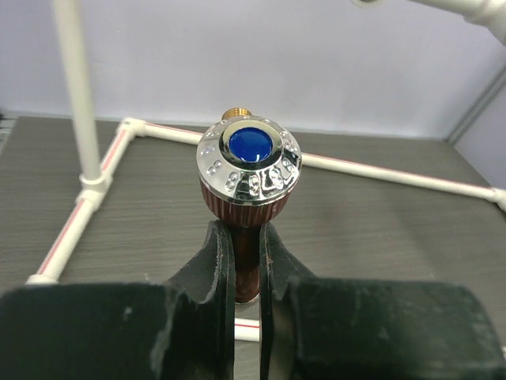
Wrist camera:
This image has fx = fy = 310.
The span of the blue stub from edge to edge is 0.6 inches.
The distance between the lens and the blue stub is 4.2 inches.
